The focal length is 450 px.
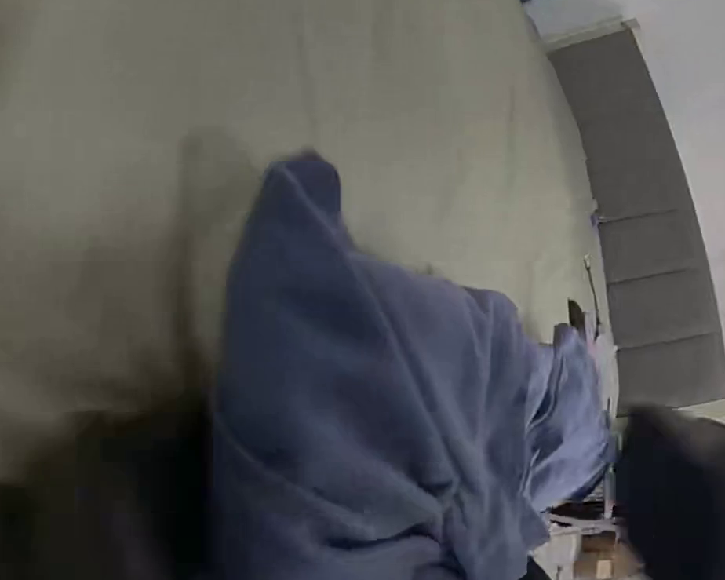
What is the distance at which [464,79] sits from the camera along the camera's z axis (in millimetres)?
333

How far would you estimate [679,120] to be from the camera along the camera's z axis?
62.43 inches

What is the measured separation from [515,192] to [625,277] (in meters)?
0.717

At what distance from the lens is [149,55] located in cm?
9.6

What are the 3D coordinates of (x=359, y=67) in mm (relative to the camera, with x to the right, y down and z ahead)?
(-3, -102, 189)

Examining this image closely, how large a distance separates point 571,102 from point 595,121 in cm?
10.0

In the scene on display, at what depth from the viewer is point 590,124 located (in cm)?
106.4

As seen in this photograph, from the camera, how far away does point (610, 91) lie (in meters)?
1.050

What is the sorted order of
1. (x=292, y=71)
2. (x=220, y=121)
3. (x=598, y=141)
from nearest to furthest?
1. (x=220, y=121)
2. (x=292, y=71)
3. (x=598, y=141)

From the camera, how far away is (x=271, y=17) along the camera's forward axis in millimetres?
139

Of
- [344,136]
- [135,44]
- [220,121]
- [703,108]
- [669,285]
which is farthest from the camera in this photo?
[703,108]

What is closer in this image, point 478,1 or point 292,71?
point 292,71

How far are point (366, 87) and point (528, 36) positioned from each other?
2.872 ft

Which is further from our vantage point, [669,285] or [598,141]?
[598,141]

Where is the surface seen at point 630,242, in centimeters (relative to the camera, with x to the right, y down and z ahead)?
(65.6, -9.8, 95.6)

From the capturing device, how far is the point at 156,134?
0.099 metres

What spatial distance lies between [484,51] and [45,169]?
466mm

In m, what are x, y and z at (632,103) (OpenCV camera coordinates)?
(0.754, -0.505, 1.009)

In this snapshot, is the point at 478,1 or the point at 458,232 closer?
the point at 458,232

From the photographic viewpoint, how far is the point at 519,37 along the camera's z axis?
70.4 centimetres

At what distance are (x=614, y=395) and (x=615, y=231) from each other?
0.407 meters

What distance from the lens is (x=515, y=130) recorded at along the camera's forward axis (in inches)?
18.78
